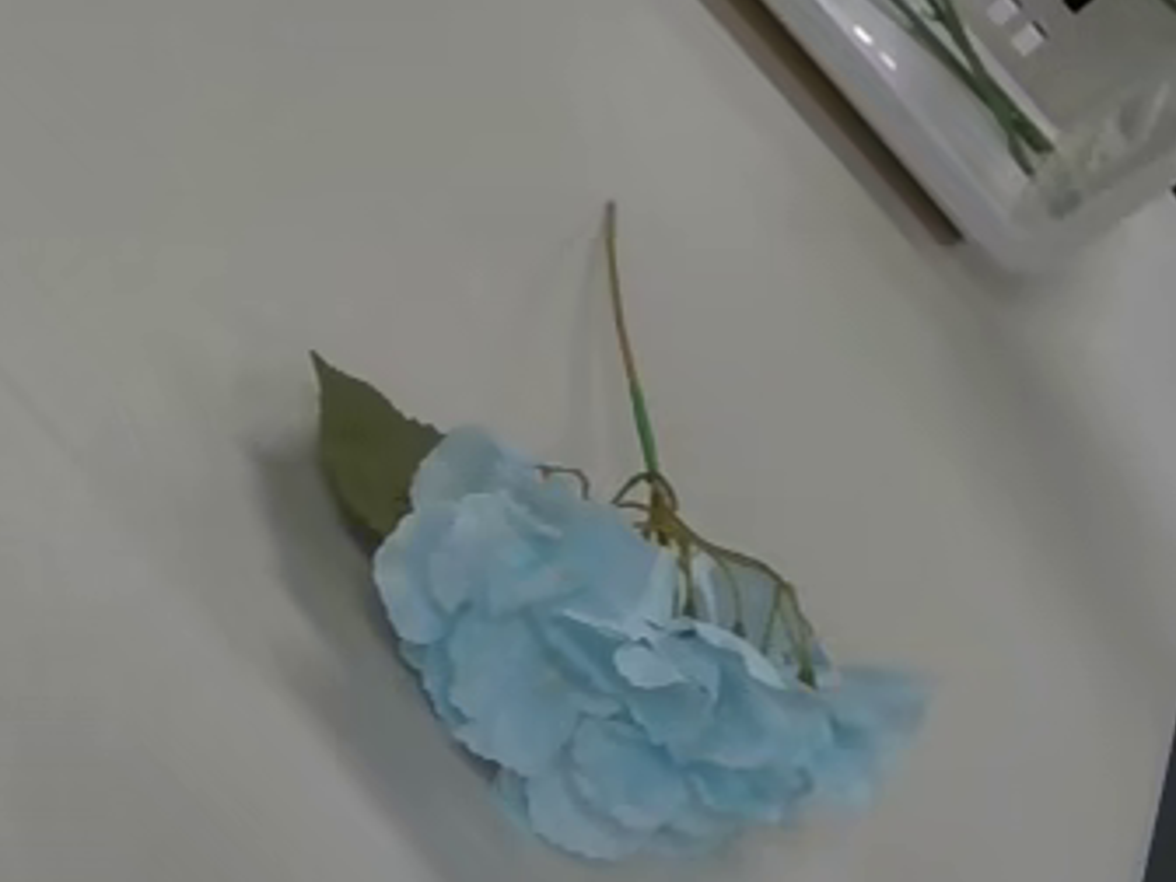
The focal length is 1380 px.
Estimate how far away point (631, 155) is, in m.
0.593
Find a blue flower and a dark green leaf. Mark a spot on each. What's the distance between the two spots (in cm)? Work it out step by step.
Blue flower: pixel (547, 638), depth ≈ 37.3 cm
Dark green leaf: pixel (365, 449), depth ≈ 41.0 cm
Gap across the image ≈ 7.4 cm
Depth gap = 41.0 - 37.3 = 3.7 cm
Total distance = √(gap across the image² + depth gap²) = √(7.4² + 3.7²) = 8.3 cm
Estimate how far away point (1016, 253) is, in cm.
70.2
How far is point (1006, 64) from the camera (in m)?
0.902
